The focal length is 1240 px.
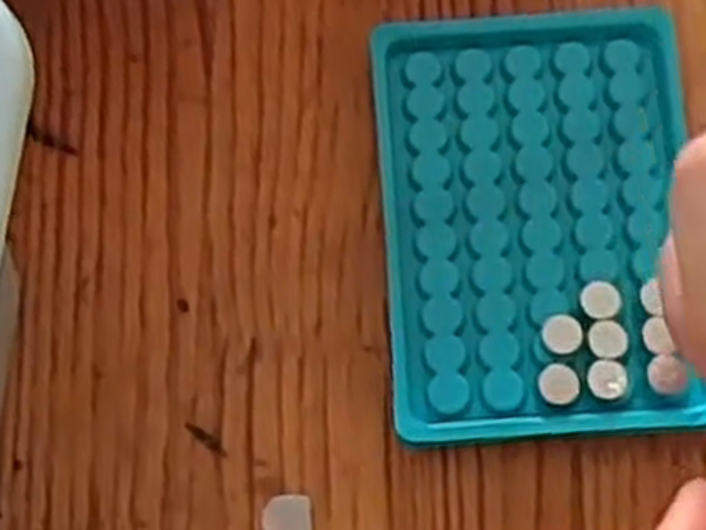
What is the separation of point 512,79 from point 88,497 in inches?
7.10

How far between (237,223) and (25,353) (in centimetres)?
7.5

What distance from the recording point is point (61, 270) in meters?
0.387

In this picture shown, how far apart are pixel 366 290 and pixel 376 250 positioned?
13 mm

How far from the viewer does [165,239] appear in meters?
0.388

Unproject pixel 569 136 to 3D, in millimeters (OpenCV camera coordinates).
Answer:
(67, -40, 383)

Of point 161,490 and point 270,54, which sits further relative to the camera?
point 270,54

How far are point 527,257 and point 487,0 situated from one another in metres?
0.092

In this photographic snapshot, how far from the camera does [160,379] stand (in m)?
0.373

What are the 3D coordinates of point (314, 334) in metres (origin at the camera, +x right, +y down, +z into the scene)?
(-0.012, 0.021, 0.377)

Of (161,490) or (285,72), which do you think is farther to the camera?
(285,72)

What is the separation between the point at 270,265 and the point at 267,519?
77mm

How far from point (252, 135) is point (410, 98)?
5.2 centimetres

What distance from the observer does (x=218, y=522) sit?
0.360m

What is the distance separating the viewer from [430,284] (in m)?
0.370

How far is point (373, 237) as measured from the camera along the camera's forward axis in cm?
38.4

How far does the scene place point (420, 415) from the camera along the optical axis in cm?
35.6

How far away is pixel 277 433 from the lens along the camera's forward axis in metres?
0.367

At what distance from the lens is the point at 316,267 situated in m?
0.383

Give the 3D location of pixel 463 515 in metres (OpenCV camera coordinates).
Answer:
(0.032, 0.072, 0.359)

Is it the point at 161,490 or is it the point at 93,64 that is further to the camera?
the point at 93,64
